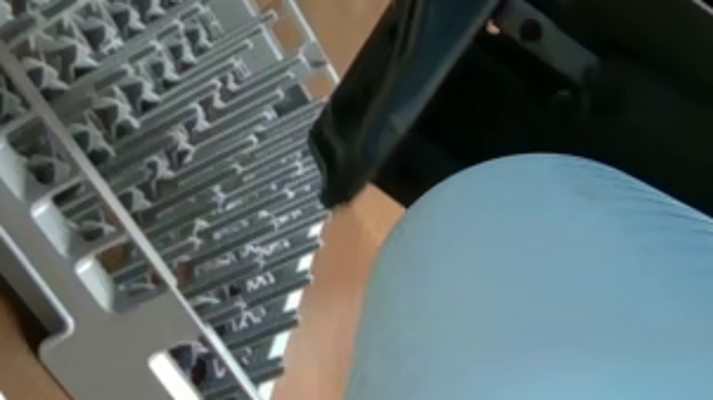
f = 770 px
camera to the spot at column 375, row 55 distance pls
18.8cm.

Work out how far the spot at column 171, row 105 is from the camera's viewpoint.
63.4cm.

Distance of the spot at column 58, row 43 from camera < 80cm? Return a boolean.
True

The spot at column 86, row 57 is less than 28cm from camera, true? Return a boolean.
False

what depth is the spot at column 31, row 334 at
45.0cm.

What's the camera's distance to the spot at column 55, row 304?
42.8cm.

